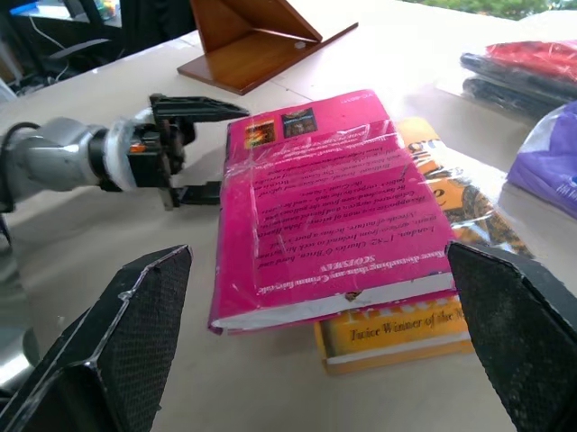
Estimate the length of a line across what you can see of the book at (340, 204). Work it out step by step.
Physical span: about 14.4 cm
Edges: (219, 231), (426, 185)
Span in pixels = sqrt((426 - 219)^2 + (231 - 185)^2) = 212 px
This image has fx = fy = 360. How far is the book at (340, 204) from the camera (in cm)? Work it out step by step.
Depth = focal length * physical span / span in pixels = 360 * 14.4 / 212 = 24.5 cm
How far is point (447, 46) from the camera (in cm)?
48.8
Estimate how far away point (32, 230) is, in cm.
35.2
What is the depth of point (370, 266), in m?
0.204
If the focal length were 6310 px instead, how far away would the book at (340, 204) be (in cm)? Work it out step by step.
Depth = focal length * physical span / span in pixels = 6310 * 14.4 / 212 = 428.6 cm
